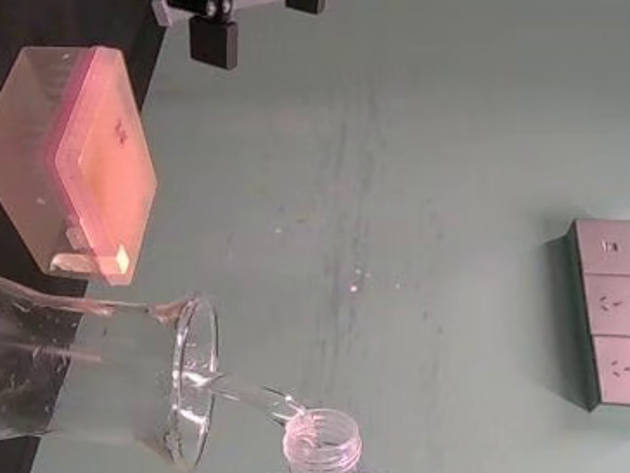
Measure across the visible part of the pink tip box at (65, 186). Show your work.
Real size ≈ 12.8 cm
Opposite edges: (65, 47), (65, 274)
Size in the image = 274 - 47 = 227 px
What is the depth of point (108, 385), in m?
0.150
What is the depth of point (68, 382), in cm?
15.3
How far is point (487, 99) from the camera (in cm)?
103.3
